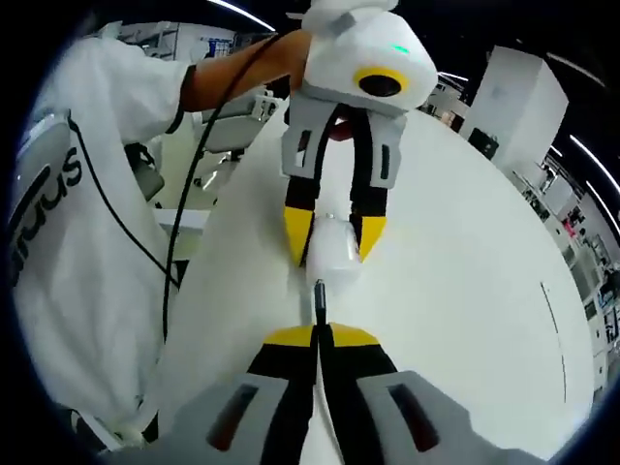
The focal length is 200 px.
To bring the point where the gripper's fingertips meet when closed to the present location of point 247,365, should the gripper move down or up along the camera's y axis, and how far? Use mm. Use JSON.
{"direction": "down", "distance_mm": 30}

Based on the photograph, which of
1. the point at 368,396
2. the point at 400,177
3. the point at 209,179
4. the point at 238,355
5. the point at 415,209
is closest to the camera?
the point at 368,396

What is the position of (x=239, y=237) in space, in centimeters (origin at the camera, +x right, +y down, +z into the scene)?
(-7.4, 0.1, 17.7)

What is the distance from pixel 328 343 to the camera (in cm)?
9.1

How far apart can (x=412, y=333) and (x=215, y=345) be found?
153mm

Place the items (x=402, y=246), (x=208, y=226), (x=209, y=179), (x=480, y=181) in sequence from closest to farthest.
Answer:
(x=208, y=226), (x=402, y=246), (x=480, y=181), (x=209, y=179)

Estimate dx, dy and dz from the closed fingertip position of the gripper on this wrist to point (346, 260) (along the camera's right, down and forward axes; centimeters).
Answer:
(0.6, -3.9, 1.4)

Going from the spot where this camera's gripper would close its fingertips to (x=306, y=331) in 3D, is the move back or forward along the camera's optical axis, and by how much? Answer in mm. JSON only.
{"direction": "back", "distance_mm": 28}

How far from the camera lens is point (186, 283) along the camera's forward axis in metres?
0.135

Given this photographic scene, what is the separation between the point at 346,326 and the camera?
105 millimetres

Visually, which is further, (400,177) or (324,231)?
(400,177)

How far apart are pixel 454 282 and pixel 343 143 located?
313 mm

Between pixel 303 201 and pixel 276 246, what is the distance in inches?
2.36

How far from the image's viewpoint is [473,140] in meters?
1.992

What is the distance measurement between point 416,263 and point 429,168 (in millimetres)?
322

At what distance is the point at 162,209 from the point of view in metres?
0.392

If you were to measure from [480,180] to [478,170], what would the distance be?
0.437 ft

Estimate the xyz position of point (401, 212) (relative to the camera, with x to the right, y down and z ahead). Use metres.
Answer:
(0.107, -0.032, 0.257)

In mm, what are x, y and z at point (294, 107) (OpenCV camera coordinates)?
(-16, -81, 109)

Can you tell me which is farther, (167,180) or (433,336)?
(167,180)

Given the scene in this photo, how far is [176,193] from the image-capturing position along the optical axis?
1.015m

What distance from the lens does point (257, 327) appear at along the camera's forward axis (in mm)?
129

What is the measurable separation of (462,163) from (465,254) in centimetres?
54.4

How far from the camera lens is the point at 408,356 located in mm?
132

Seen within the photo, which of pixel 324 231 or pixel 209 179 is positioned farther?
pixel 209 179

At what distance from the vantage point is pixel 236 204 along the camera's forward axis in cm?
20.3

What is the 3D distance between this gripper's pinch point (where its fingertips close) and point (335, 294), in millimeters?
34
